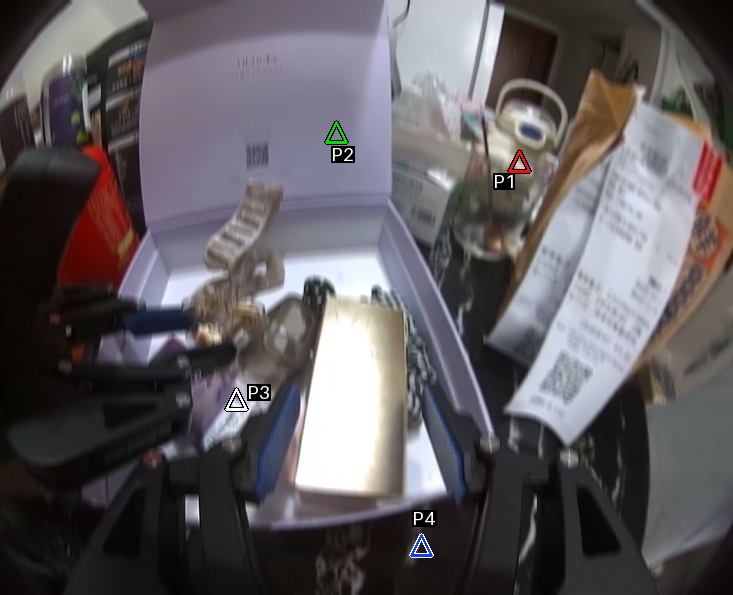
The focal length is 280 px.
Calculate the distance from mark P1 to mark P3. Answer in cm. 36.2 cm
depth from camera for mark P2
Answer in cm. 19.4 cm
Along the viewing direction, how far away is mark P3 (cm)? 15.5 cm
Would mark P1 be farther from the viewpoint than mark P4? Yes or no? Yes
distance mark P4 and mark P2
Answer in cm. 30.1 cm
